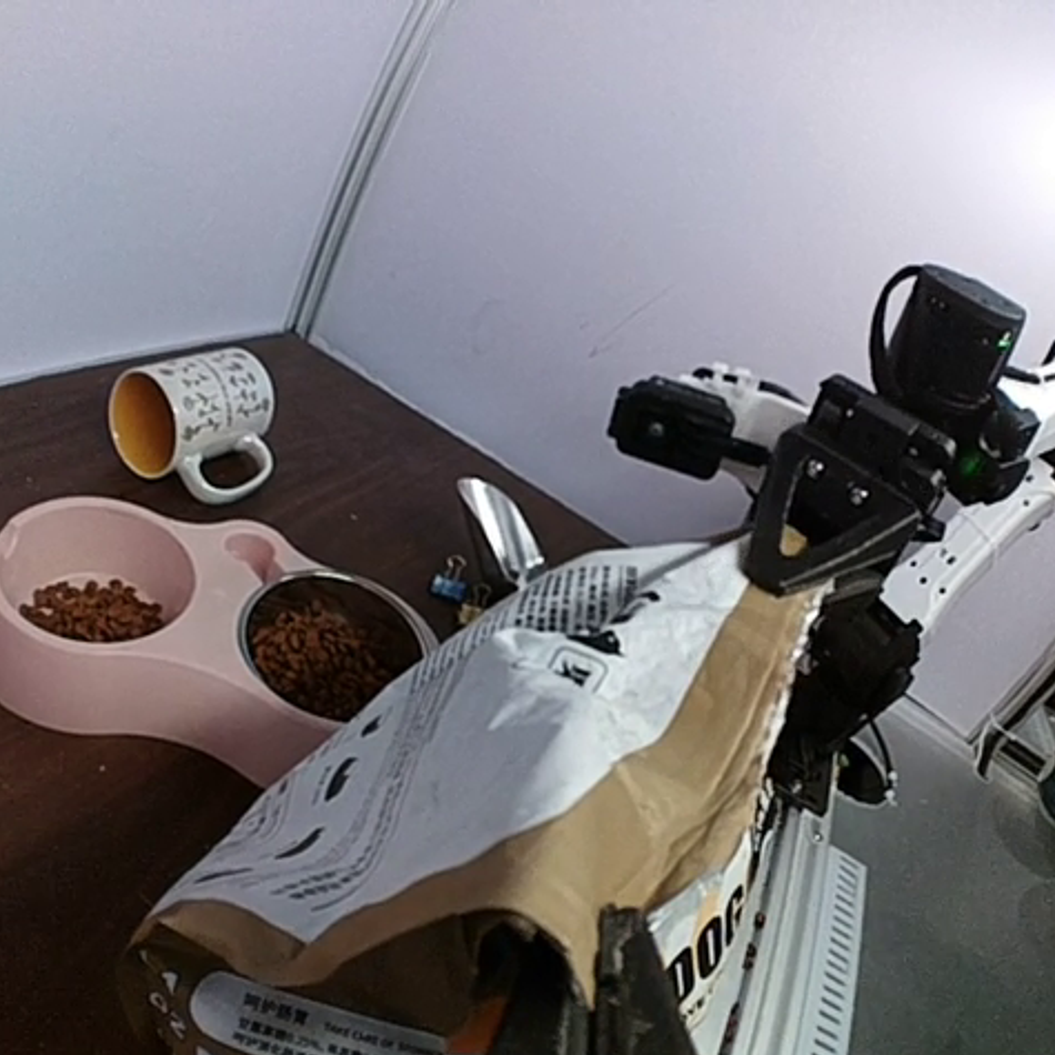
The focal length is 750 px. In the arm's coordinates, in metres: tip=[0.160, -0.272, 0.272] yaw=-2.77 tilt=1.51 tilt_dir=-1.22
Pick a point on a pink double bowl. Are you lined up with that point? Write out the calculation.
Pink double bowl: at (181, 682)
Spot straight below the gripper: below the picture
Error right in the picture ≈ -0.140 m
Error up in the picture ≈ 0.218 m
Picture right, in the arm's axes = (cos(yaw), sin(yaw)) = (cos(-2.77), sin(-2.77)) = (-0.932, -0.363)
Picture up, in the arm's axes = (-sin(yaw), cos(yaw)) = (0.363, -0.932)
Move = error right × picture right + error up × picture up = -0.140 × (-0.932, -0.363) + 0.218 × (0.363, -0.932) = (0.210, -0.152) m
Target = tip + move = (0.160, -0.272) + (0.210, -0.152) = (0.370, -0.424) m
Length of the move = √(0.210² + (-0.152)²) = 0.259 m
Lined up (within 0.02 m)? 0.259 ≥ 0.02, so no
